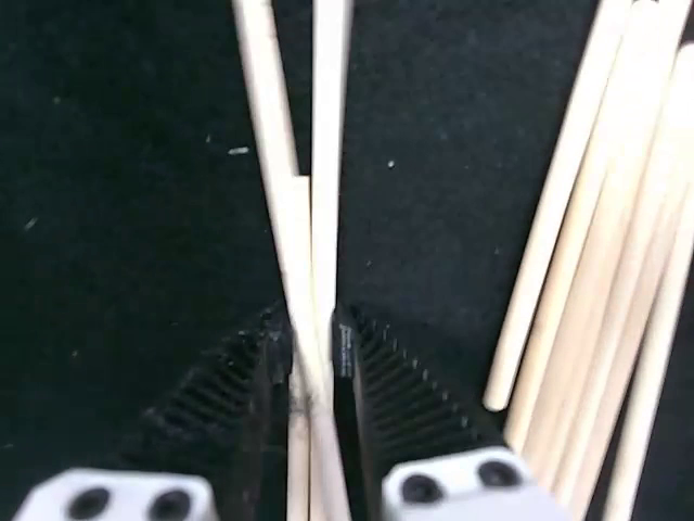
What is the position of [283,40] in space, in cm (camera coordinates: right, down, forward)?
(-1.7, -4.9, 10.9)

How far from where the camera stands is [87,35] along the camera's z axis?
106mm

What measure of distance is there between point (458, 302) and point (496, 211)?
25 millimetres

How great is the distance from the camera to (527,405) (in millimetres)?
135

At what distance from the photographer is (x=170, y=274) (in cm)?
12.1

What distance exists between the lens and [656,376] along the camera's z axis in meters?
0.135

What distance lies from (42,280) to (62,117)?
1.56 inches

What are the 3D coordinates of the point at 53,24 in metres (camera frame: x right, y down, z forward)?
(-0.066, -0.051, 0.105)

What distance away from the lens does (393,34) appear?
0.109m

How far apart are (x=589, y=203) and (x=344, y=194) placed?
61mm

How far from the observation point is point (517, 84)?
11.4 centimetres

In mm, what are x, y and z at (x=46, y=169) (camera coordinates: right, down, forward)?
(-72, -21, 113)

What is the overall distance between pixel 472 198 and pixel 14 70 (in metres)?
0.108

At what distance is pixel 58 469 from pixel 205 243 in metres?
0.076

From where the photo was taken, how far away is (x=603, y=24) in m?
0.111

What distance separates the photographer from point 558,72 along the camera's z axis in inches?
4.47

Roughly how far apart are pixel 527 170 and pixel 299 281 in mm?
62

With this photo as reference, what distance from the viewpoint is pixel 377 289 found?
0.126 meters
